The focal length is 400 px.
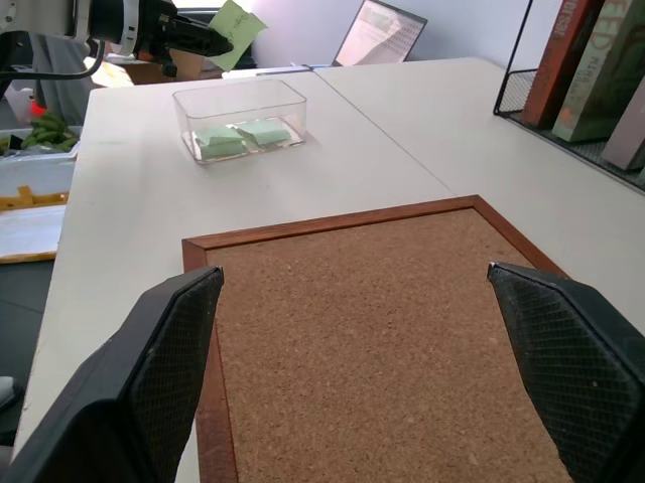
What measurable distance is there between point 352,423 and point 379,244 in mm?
160

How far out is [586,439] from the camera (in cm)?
6.7

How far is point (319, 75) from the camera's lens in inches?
28.91

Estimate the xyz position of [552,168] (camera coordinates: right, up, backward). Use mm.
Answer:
(290, 91, -485)

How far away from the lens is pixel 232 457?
200 millimetres

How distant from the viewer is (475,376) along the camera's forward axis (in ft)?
0.795

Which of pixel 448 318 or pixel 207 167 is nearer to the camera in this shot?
pixel 448 318

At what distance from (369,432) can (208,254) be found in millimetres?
183

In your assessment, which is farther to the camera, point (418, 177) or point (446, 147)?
point (446, 147)

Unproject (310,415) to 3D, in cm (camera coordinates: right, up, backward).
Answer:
(-0.4, -9.7, -22.0)

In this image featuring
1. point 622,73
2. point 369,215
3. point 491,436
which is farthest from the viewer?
point 622,73

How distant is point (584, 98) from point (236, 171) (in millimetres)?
449

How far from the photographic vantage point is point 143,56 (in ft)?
1.297

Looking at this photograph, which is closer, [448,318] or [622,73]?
[448,318]

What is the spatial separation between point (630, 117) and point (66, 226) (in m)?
0.621

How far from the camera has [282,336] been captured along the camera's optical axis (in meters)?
0.260

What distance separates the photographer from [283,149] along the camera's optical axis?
1.630 feet

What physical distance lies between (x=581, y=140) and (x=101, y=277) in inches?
23.74

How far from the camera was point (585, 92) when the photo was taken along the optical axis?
499 mm

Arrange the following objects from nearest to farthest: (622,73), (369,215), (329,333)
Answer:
(329,333) → (369,215) → (622,73)

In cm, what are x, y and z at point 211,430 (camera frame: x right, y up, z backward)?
(-5.7, -10.0, -20.9)

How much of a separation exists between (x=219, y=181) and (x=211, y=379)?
0.251 metres

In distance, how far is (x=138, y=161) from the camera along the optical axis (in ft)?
1.510
